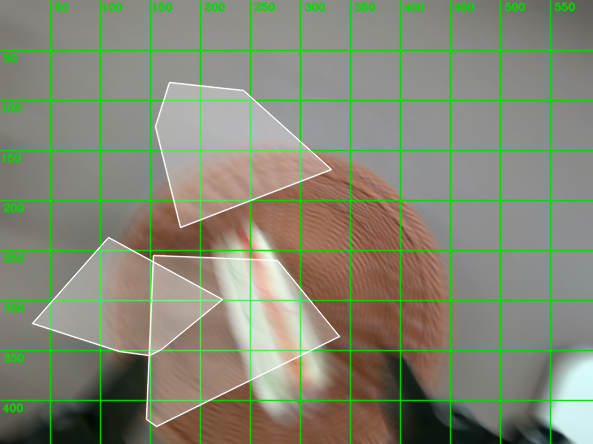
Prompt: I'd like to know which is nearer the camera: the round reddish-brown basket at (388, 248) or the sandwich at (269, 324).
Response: sandwich

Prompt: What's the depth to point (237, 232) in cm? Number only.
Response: 37.2

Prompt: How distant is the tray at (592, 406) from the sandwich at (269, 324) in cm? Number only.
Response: 37.1

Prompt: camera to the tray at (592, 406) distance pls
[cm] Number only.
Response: 40.8

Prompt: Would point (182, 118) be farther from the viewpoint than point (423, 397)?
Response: Yes.

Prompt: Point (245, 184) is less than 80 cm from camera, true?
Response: Yes.

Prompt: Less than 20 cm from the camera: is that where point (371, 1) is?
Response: No.

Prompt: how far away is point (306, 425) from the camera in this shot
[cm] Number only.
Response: 37.5

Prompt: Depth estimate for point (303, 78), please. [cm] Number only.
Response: 37.8

